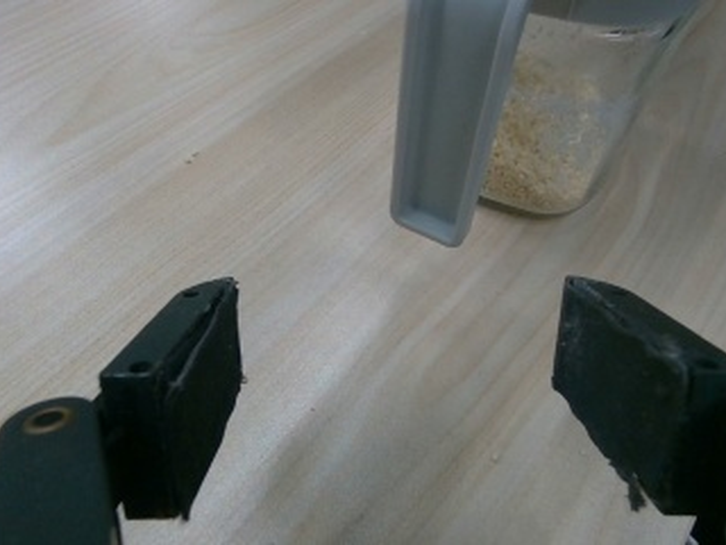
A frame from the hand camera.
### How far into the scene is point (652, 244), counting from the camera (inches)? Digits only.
6

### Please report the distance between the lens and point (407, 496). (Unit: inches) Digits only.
5

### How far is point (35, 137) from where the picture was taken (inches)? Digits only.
8

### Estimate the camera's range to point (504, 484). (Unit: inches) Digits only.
5

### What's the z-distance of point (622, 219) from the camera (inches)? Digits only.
7

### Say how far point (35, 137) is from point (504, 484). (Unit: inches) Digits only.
8

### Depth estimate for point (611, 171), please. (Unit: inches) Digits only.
7

